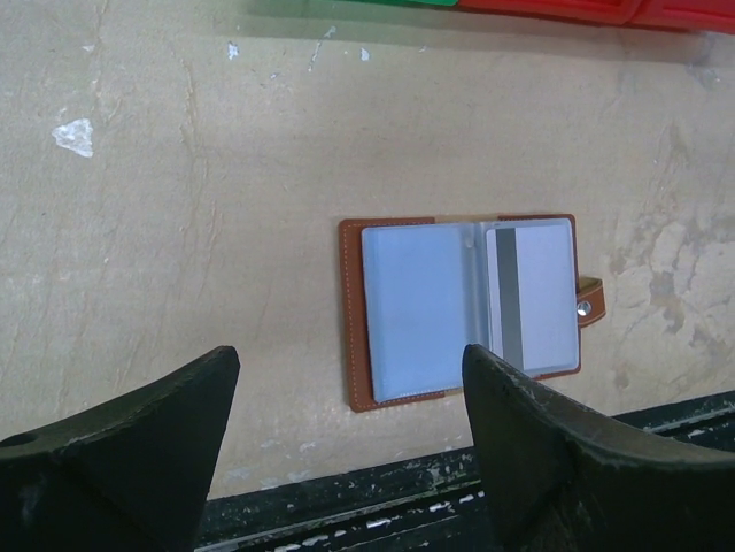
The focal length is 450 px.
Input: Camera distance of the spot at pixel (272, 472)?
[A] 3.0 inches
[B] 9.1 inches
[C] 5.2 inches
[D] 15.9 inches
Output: B
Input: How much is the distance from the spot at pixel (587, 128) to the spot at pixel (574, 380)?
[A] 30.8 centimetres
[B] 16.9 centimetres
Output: B
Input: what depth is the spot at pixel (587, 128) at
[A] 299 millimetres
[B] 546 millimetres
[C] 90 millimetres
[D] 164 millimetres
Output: A
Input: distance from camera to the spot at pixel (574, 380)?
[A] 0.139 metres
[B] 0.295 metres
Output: B
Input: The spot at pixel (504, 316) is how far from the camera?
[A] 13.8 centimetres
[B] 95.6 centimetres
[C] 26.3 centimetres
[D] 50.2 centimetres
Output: C
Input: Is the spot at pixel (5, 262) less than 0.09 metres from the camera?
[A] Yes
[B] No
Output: B
